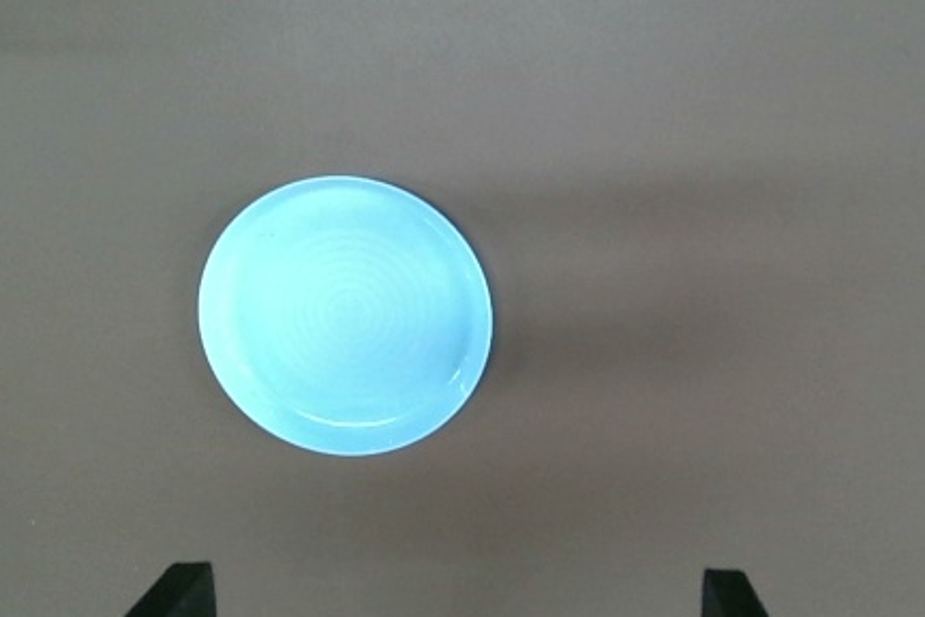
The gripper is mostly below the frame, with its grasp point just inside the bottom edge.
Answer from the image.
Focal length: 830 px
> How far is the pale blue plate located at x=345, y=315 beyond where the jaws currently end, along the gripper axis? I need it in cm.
Approx. 37.9cm.
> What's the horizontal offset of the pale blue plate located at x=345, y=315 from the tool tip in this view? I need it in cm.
Maybe 10.0cm to the left.
